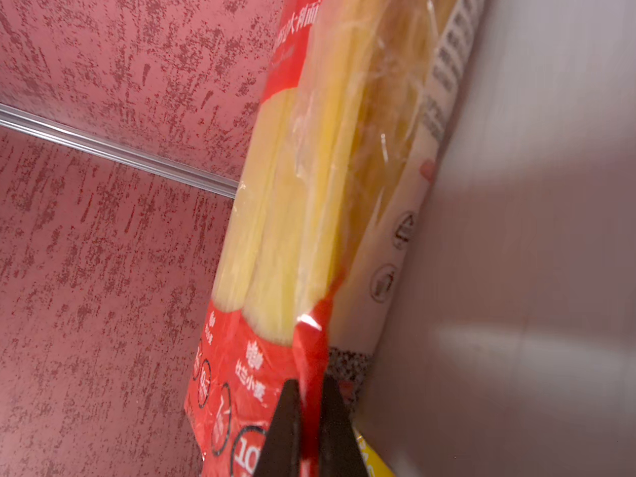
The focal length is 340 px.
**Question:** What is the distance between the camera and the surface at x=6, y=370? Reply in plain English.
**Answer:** Looks like 64.6 centimeters.

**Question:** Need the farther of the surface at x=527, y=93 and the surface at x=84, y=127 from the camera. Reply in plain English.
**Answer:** The more distant is the surface at x=84, y=127.

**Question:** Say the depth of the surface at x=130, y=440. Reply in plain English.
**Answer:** Somewhere near 74.2 centimeters.

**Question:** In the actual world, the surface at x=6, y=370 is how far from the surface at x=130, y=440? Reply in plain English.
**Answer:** Close to 27.1 centimeters.

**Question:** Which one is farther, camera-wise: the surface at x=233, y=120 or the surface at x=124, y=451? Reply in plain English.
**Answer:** It's the surface at x=124, y=451.

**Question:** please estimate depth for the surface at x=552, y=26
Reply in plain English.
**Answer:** It's 8.1 centimeters away.

